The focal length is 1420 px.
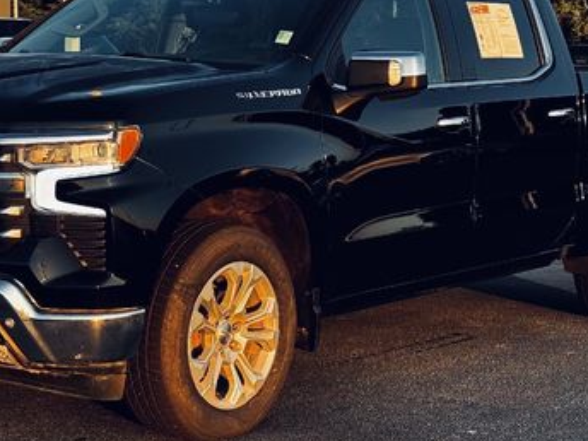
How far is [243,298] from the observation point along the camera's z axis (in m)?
5.68

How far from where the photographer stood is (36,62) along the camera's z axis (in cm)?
597

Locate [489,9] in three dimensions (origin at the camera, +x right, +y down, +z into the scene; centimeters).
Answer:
(100, -108, 733)

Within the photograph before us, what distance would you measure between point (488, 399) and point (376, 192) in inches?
42.4

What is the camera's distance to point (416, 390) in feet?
21.7

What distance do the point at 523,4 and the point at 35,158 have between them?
11.5 ft

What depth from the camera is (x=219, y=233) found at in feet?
18.1

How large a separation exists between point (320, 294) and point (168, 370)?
3.29 feet

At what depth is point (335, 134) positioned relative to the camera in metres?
6.08

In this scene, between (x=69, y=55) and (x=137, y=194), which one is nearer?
(x=137, y=194)

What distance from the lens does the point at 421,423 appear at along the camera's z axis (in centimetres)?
602

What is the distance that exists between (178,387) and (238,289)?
48cm

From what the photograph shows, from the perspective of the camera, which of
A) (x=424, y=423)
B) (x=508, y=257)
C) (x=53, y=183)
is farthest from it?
(x=508, y=257)

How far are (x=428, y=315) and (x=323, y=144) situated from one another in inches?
109

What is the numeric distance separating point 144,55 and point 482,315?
3.13 m

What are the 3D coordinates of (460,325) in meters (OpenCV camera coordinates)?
(0.96, 0.61, 8.24)

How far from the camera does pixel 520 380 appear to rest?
6.89 metres

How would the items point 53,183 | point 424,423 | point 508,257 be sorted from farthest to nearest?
point 508,257 → point 424,423 → point 53,183

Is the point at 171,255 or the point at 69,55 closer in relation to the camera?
the point at 171,255

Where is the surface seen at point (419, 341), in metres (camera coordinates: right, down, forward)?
(0.68, 0.66, 7.77)

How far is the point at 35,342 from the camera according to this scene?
5072 millimetres

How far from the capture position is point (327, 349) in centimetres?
748

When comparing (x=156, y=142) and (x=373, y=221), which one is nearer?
(x=156, y=142)
